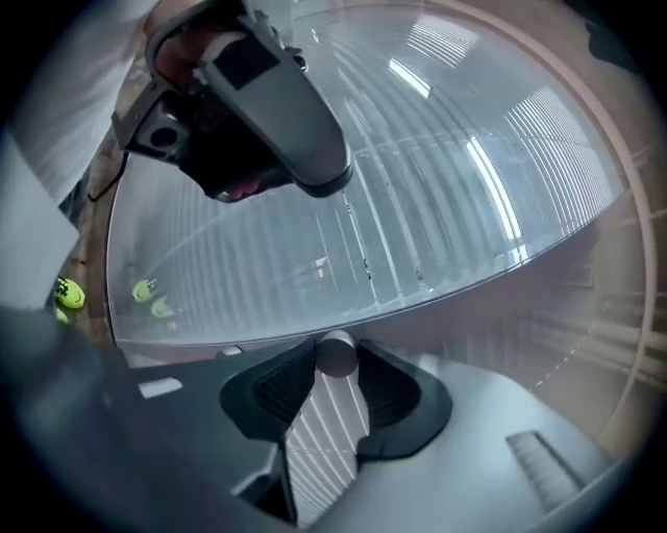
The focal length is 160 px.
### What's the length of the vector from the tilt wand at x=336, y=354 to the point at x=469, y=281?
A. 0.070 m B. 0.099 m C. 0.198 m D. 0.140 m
D

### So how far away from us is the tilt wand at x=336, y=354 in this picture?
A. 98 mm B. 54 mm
A

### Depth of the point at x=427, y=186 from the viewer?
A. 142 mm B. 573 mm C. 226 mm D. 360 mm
A

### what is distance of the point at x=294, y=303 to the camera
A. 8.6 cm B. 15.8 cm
B

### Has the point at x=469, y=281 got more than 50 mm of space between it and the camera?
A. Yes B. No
A

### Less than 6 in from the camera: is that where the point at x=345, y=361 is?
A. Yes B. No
A

